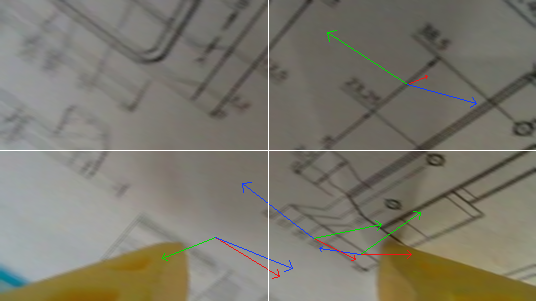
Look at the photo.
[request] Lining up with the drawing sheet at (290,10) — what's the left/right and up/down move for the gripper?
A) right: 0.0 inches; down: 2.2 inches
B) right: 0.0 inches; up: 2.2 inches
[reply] B)
